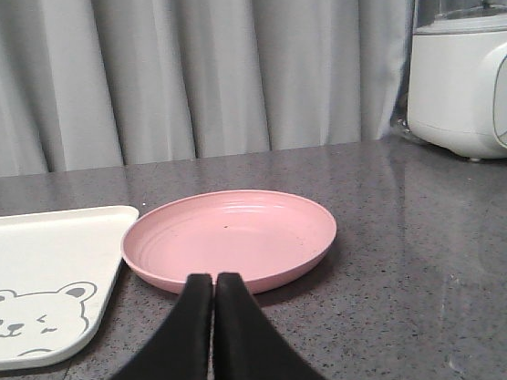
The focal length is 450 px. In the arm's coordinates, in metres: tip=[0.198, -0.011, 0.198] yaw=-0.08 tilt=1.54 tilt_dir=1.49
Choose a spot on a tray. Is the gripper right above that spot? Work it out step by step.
Tray: at (15, 272)
Spot straight below the gripper: below the image
Offset right in the image ~ -0.206 m
Offset up in the image ~ 0.277 m
Image right, in the arm's axes = (cos(yaw), sin(yaw)) = (cos(-0.08), sin(-0.08)) = (0.997, -0.080)
Image up, in the arm's axes = (-sin(yaw), cos(yaw)) = (0.080, 0.997)
Move = offset right * image right + offset up * image up = -0.206 * (0.997, -0.080) + 0.277 * (0.080, 0.997) = (-0.183, 0.293) m
Goal = tip + move = (0.198, -0.011) + (-0.183, 0.293) = (0.015, 0.282) m
Length of the move = sqrt((-0.183)**2 + 0.293**2) = 0.345 m
Lined up (within 0.02 m)? 0.345 >= 0.02, so no
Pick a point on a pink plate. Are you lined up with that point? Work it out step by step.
Pink plate: at (229, 236)
Spot straight below the gripper: below the image
Offset right in the image ~ 0.001 m
Offset up in the image ~ 0.311 m
Image right, in the arm's axes = (cos(yaw), sin(yaw)) = (cos(-0.08), sin(-0.08)) = (0.997, -0.080)
Image up, in the arm's axes = (-sin(yaw), cos(yaw)) = (0.080, 0.997)
Move = offset right * image right + offset up * image up = 0.001 * (0.997, -0.080) + 0.311 * (0.080, 0.997) = (0.026, 0.310) m
Goal = tip + move = (0.198, -0.011) + (0.026, 0.310) = (0.224, 0.299) m
Length of the move = sqrt(0.026**2 + 0.310**2) = 0.311 m
Lined up (within 0.02 m)? 0.311 >= 0.02, so no
